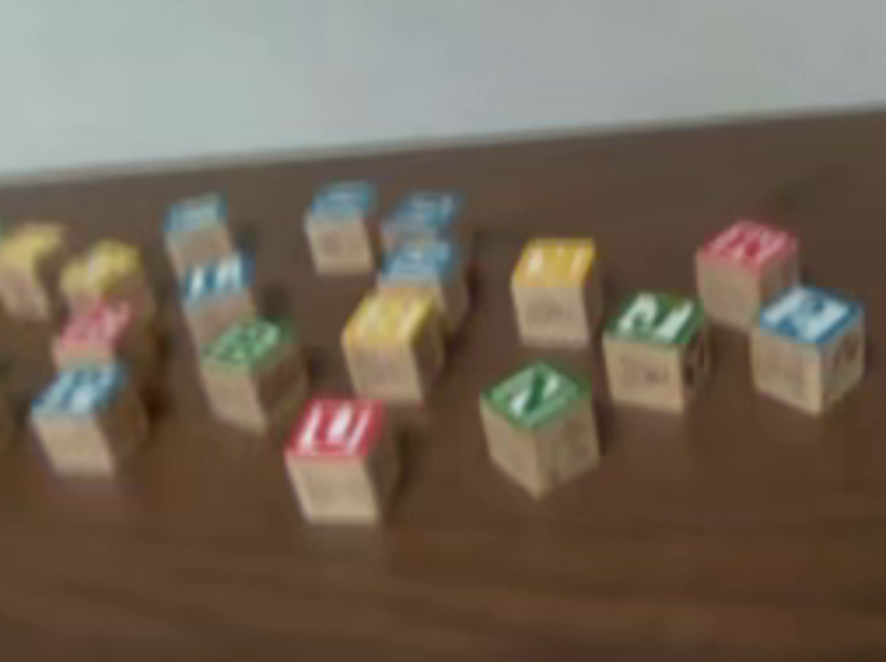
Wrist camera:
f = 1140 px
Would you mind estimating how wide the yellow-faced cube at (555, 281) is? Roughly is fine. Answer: 4 cm
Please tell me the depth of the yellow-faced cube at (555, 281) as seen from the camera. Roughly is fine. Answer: 45 cm
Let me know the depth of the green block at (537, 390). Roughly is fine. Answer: 40 cm
